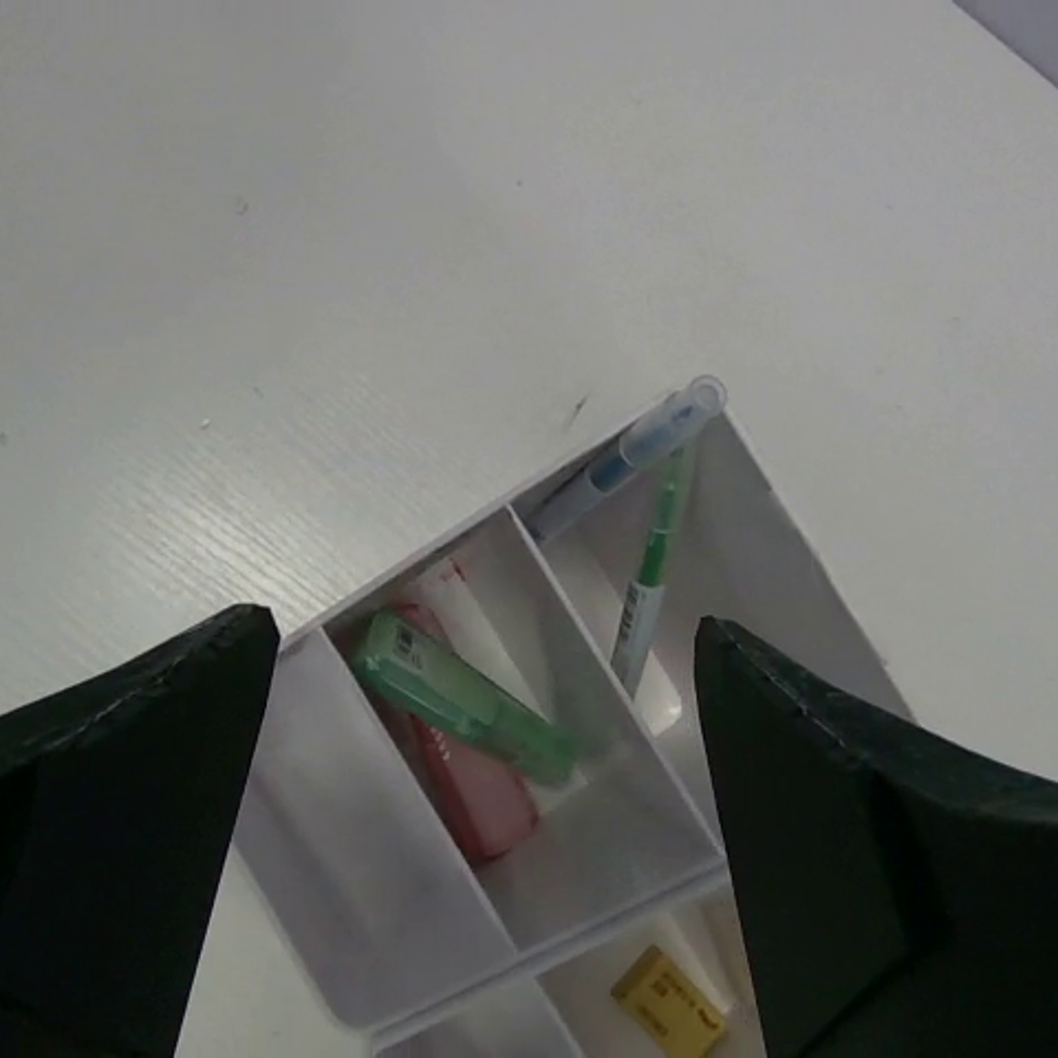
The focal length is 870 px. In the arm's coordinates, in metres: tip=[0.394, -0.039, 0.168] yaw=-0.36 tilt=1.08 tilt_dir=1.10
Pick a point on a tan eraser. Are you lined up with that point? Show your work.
Tan eraser: at (668, 1006)
Where the gripper would land if lowered straight down: (421, 659)
Error right in the picture ≈ 0.088 m
Error up in the picture ≈ -0.110 m
Picture right, in the arm's axes = (cos(yaw), sin(yaw)) = (cos(-0.36), sin(-0.36)) = (0.936, -0.352)
Picture up, in the arm's axes = (-sin(yaw), cos(yaw)) = (0.352, 0.936)
Move = error right × picture right + error up × picture up = 0.088 × (0.936, -0.352) + (-0.110) × (0.352, 0.936) = (0.044, -0.134) m
New position = tip + move = (0.394, -0.039) + (0.044, -0.134) = (0.438, -0.173) m
Length of the move = √(0.044² + (-0.134)²) = 0.141 m
Lined up (within 0.02 m)? 0.141 ≥ 0.02, so no
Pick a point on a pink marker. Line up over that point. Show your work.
Pink marker: at (481, 799)
Where the gripper would land if lowered straight down: (421, 659)
Error right in the picture ≈ 0.024 m
Error up in the picture ≈ -0.042 m
Picture right, in the arm's axes = (cos(yaw), sin(yaw)) = (cos(-0.36), sin(-0.36)) = (0.936, -0.352)
Picture up, in the arm's axes = (-sin(yaw), cos(yaw)) = (0.352, 0.936)
Move = error right × picture right + error up × picture up = 0.024 × (0.936, -0.352) + (-0.042) × (0.352, 0.936) = (0.008, -0.048) m
New position = tip + move = (0.394, -0.039) + (0.008, -0.048) = (0.402, -0.087) m
Length of the move = √(0.008² + (-0.048)²) = 0.049 m
Lined up to begin with (within 0.02 m)? 0.049 ≥ 0.02, so no
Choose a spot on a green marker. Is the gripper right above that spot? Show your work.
Green marker: at (470, 702)
Where the gripper would land if lowered straight down: (421, 659)
Error right in the picture ≈ 0.016 m
Error up in the picture ≈ -0.012 m
Picture right, in the arm's axes = (cos(yaw), sin(yaw)) = (cos(-0.36), sin(-0.36)) = (0.936, -0.352)
Picture up, in the arm's axes = (-sin(yaw), cos(yaw)) = (0.352, 0.936)
Move = error right × picture right + error up × picture up = 0.016 × (0.936, -0.352) + (-0.012) × (0.352, 0.936) = (0.011, -0.017) m
New position = tip + move = (0.394, -0.039) + (0.011, -0.017) = (0.405, -0.056) m
Length of the move = √(0.011² + (-0.017)²) = 0.02025 m
Lined up (within 0.02 m)? 0.02025 ≥ 0.02, so no
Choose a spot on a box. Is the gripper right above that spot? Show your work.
Box: at (790, 552)
Where the gripper would land if lowered straight down: (421, 659)
Error right in the picture ≈ 0.073 m
Error up in the picture ≈ 0.021 m
Picture right, in the arm's axes = (cos(yaw), sin(yaw)) = (cos(-0.36), sin(-0.36)) = (0.936, -0.352)
Picture up, in the arm's axes = (-sin(yaw), cos(yaw)) = (0.352, 0.936)
Move = error right × picture right + error up × picture up = 0.073 × (0.936, -0.352) + 0.021 × (0.352, 0.936) = (0.076, -0.006) m
New position = tip + move = (0.394, -0.039) + (0.076, -0.006) = (0.470, -0.045) m
Length of the move = √(0.076² + (-0.006)²) = 0.076 m
Lined up (within 0.02 m)? 0.076 ≥ 0.02, so no
